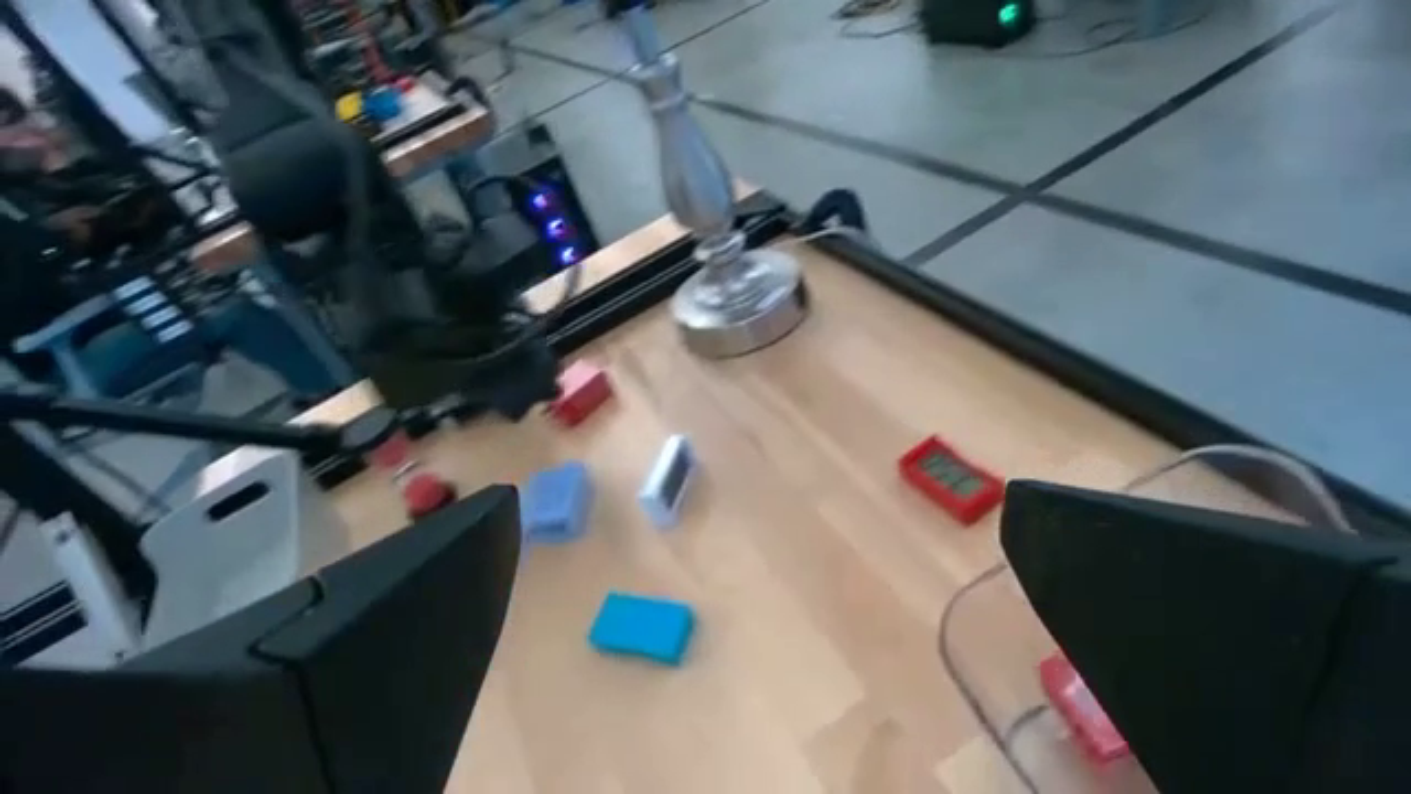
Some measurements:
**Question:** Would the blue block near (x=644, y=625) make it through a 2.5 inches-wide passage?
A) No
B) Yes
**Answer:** B)

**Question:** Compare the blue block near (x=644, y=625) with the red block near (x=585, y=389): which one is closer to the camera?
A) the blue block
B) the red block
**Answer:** A)

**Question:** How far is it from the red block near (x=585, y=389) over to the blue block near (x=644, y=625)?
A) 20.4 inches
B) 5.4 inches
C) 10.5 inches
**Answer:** C)

